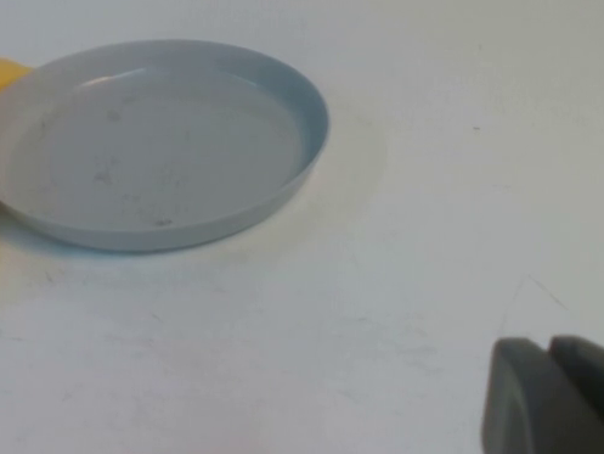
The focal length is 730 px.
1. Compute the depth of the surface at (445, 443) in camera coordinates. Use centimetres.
24.5
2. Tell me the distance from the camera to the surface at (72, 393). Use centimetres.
25.2
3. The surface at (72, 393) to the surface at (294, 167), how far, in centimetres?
15.2
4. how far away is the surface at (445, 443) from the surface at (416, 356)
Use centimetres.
3.8
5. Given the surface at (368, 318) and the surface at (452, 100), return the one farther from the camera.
surface at (452, 100)
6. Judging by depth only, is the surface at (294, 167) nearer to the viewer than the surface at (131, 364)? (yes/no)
no
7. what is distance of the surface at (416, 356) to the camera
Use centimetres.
27.4
